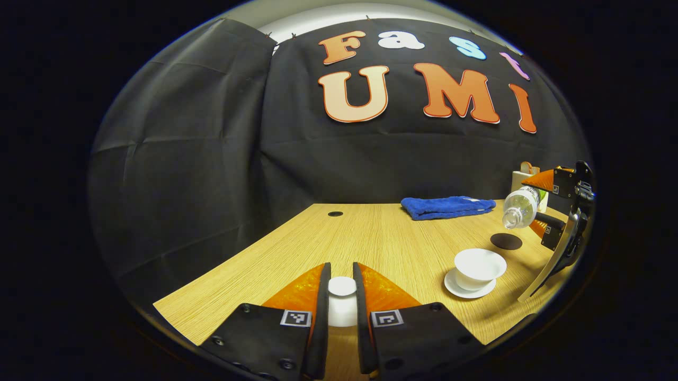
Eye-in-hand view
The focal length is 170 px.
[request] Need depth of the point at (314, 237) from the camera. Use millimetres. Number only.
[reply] 454
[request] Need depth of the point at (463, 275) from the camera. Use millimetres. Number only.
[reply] 163
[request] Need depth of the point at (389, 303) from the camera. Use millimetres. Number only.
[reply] 80
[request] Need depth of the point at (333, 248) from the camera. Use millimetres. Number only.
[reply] 390
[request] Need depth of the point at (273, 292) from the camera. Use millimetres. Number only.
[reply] 215
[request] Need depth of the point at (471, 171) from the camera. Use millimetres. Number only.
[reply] 562
